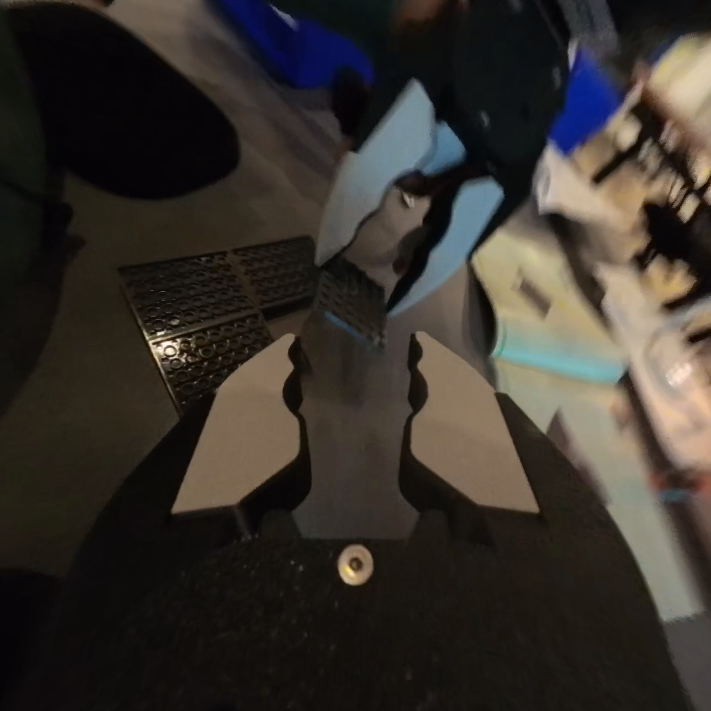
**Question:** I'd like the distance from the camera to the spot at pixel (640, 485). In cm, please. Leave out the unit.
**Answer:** 28.2

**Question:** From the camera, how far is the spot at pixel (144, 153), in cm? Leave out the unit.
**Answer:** 20.5

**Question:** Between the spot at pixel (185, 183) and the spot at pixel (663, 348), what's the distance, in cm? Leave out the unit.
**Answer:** 58.7

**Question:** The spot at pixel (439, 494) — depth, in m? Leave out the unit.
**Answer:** 0.066

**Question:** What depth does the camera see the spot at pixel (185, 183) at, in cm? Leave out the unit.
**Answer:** 21.9

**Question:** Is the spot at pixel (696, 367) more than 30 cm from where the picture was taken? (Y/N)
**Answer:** Y.

